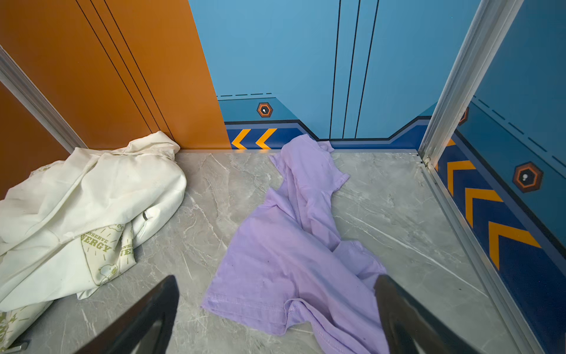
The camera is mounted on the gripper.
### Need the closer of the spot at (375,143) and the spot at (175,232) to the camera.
spot at (175,232)

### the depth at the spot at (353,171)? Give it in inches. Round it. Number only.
20

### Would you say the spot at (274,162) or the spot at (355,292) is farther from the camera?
spot at (274,162)

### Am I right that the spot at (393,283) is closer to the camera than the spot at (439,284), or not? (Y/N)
Y

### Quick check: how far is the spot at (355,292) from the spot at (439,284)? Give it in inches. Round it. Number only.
5

